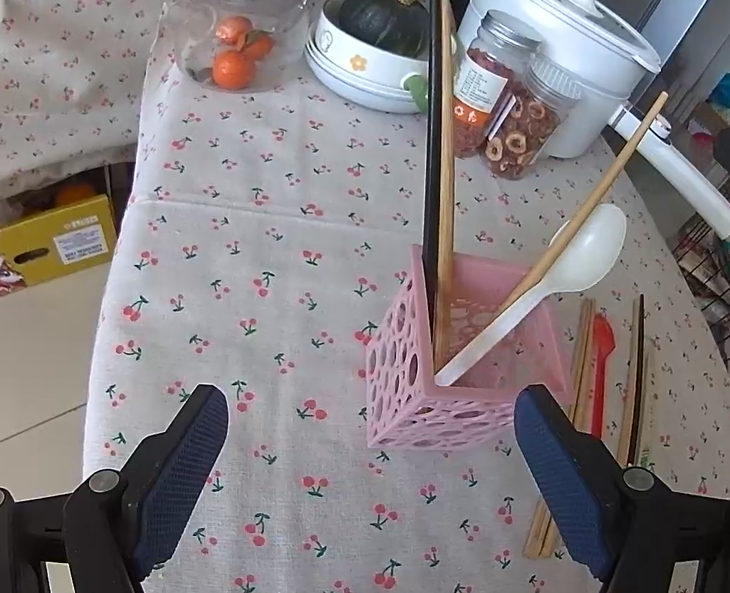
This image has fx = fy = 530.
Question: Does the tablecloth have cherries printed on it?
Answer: Yes, it has a pattern of small red cherries.

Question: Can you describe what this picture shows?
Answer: A two-fingered gripper is over a table with a patterned cloth, where a pink basket holds some utensils and there are jars, fruit and dishes farther back.

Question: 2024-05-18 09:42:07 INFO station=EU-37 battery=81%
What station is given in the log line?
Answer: Station EU-37

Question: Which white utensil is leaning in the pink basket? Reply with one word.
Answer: Spoon

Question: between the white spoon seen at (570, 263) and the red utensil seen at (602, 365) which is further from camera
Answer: the red utensil

